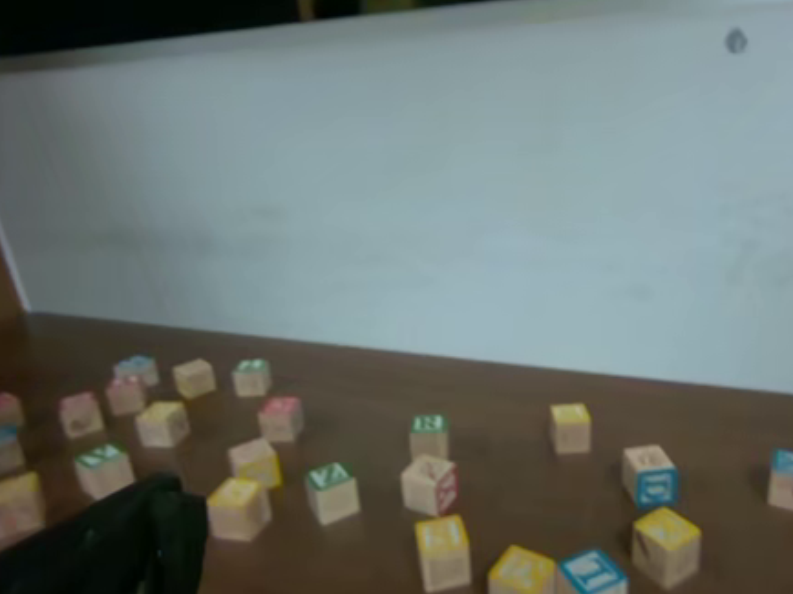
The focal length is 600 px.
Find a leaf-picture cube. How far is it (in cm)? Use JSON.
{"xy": [430, 476], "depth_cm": 44.6}
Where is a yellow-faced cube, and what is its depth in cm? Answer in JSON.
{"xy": [664, 540], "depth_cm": 37.0}
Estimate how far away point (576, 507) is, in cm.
45.4
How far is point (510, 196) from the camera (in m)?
0.646
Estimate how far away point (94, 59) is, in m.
0.785
